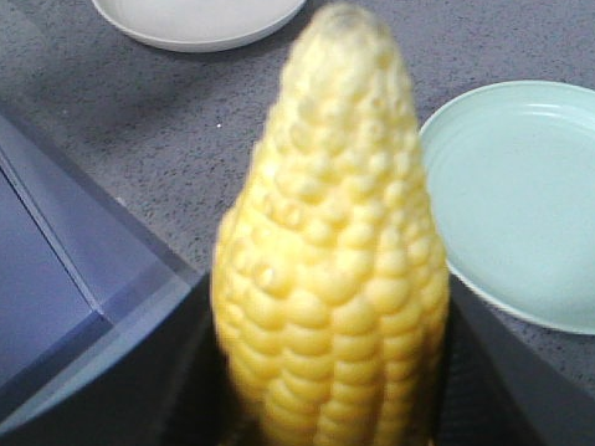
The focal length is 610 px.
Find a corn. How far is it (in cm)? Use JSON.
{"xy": [329, 268], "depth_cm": 8.5}
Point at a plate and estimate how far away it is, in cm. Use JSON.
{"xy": [578, 215], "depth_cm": 40.5}
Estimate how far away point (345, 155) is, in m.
0.083
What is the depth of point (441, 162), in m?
0.422
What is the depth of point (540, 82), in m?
0.454
